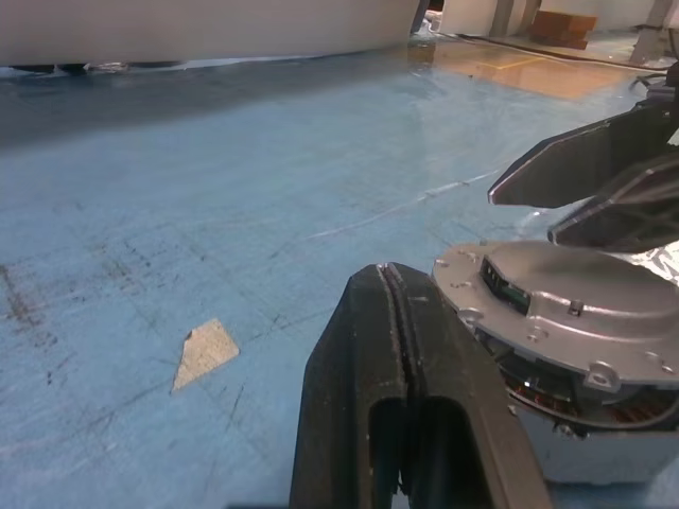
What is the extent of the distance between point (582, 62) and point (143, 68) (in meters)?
0.776

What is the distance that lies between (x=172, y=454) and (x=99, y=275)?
0.365 ft

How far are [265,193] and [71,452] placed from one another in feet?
0.622

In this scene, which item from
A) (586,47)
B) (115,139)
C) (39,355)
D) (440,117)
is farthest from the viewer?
(586,47)

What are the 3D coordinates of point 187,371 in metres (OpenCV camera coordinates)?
(-0.058, 0.044, 0.158)

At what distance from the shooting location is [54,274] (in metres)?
0.202

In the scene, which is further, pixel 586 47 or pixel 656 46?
pixel 586 47

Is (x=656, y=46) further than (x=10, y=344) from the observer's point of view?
Yes

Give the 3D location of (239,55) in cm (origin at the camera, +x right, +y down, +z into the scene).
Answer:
(-15.0, -29.8, 61.6)

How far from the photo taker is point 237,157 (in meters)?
0.333

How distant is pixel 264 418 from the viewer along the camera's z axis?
0.144 m

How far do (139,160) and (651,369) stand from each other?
0.333 metres

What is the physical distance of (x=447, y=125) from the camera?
0.423m

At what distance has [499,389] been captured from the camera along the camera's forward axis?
0.062m

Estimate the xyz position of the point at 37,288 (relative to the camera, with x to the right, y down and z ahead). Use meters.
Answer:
(-0.142, 0.016, 0.193)

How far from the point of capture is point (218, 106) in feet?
1.446

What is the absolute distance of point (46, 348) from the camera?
164mm

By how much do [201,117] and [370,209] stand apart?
9.30 inches

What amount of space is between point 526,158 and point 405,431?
0.138 meters

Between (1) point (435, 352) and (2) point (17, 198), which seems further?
(2) point (17, 198)

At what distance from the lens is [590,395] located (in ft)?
0.370

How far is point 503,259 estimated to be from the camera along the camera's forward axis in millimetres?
143

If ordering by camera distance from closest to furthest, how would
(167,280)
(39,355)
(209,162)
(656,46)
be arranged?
(39,355)
(167,280)
(209,162)
(656,46)
